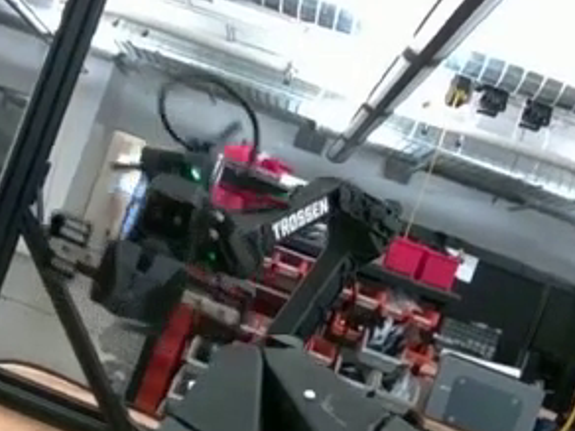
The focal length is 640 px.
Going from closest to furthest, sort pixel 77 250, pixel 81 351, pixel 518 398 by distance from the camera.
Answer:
pixel 77 250 < pixel 81 351 < pixel 518 398

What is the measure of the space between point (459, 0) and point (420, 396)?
1455 mm

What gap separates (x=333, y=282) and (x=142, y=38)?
4.071 metres

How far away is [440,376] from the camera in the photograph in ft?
7.297

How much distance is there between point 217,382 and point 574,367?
4.180m

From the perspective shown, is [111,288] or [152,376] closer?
[111,288]

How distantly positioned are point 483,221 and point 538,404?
2459 millimetres

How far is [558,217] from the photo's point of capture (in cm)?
456.7

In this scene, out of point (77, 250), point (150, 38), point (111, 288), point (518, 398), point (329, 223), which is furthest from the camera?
point (150, 38)

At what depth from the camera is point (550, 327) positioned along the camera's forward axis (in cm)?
390.8

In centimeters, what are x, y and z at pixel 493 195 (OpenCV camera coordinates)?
(136.0, -12.3, 455.5)

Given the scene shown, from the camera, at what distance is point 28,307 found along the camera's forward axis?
331.7 centimetres

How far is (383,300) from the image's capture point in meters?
2.240

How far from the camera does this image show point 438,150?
174.66 inches

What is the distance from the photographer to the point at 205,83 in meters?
4.549

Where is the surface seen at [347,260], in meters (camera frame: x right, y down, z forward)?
(0.073, 0.059, 0.833)

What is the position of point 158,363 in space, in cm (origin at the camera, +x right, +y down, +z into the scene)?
(-47.5, 54.1, 227.0)

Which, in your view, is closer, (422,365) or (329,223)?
(329,223)

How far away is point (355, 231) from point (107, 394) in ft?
1.224

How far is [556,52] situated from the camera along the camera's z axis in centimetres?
381.0

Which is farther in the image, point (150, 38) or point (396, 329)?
point (150, 38)

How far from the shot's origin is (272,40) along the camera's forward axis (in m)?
4.362

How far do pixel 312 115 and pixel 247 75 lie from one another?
532mm
